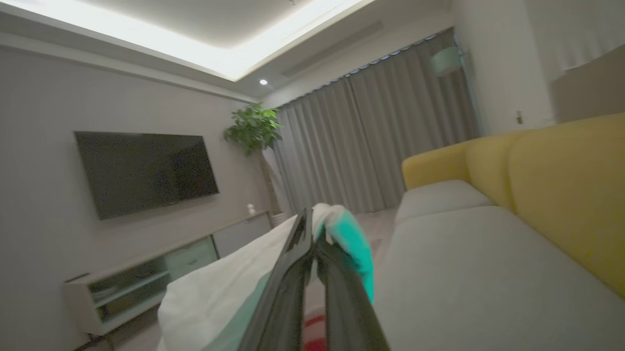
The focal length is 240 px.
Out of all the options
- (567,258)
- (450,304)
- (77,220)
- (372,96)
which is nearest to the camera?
(450,304)

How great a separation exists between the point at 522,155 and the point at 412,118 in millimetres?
2418

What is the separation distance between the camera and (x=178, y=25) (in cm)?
238.5

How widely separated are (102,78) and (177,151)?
2.894 feet

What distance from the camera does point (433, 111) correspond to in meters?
3.088

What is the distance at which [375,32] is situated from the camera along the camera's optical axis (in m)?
3.071

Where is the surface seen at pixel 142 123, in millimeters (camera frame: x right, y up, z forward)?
(-1691, 713, 2349)

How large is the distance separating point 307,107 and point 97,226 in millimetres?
3015

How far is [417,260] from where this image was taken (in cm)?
81.1

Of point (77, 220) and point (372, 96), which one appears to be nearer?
point (77, 220)

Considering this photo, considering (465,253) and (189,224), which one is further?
(189,224)

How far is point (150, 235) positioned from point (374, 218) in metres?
2.486

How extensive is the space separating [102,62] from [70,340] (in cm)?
231.7

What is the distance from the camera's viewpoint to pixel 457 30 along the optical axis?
2714 mm

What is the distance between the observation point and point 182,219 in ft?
8.149

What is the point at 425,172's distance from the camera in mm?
2460

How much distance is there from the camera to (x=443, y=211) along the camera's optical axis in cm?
133.1

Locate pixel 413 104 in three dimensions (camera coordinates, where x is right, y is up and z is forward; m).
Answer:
(1.334, 1.214, 3.178)

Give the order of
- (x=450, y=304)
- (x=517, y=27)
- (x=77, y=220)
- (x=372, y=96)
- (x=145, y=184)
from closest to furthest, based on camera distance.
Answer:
(x=450, y=304)
(x=517, y=27)
(x=77, y=220)
(x=145, y=184)
(x=372, y=96)

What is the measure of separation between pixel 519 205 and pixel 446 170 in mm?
1322

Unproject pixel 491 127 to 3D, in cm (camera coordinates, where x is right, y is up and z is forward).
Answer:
(179.0, 67.4, 236.1)

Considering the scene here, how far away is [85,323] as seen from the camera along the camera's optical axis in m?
1.533

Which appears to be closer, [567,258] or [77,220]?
[567,258]
